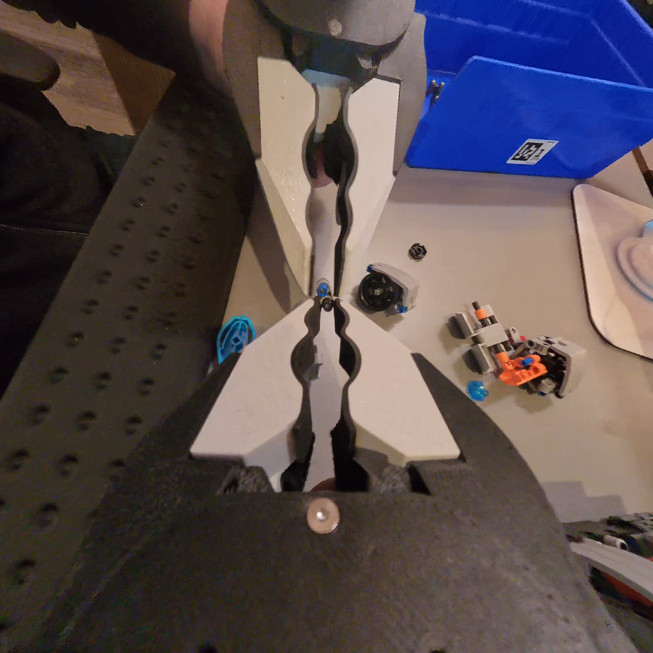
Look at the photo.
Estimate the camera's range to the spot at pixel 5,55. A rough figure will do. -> ~41 cm
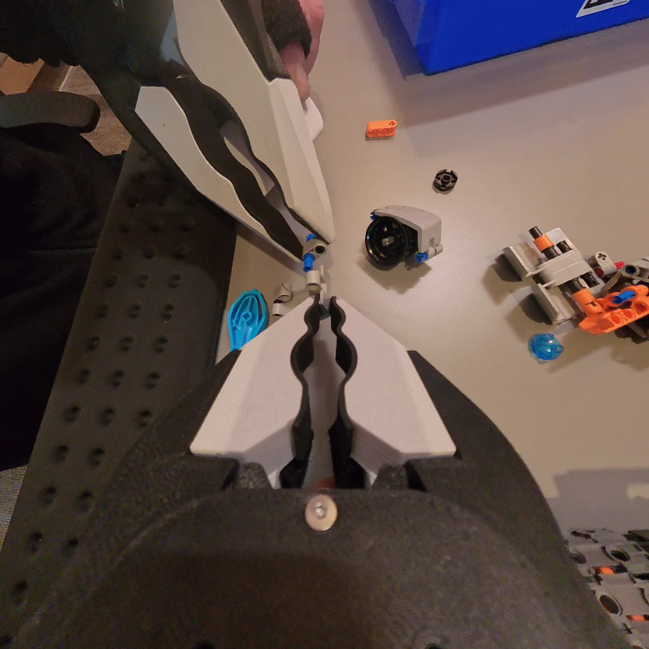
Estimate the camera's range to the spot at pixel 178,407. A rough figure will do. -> ~7 cm
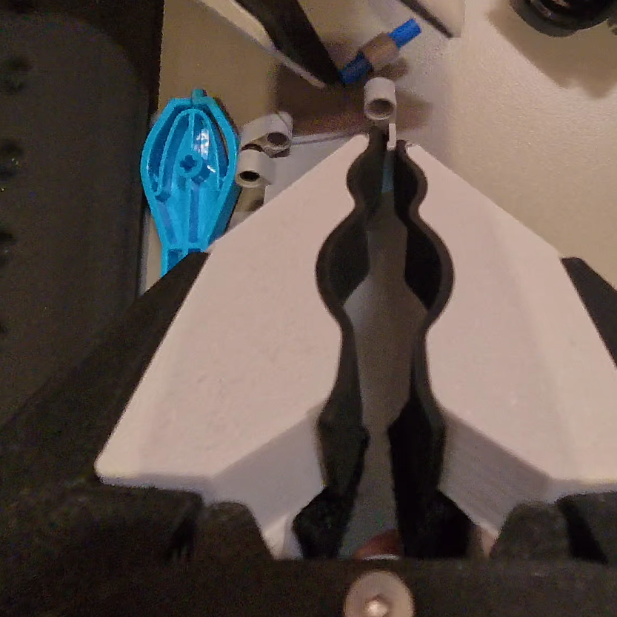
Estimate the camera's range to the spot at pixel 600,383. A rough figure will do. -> ~7 cm
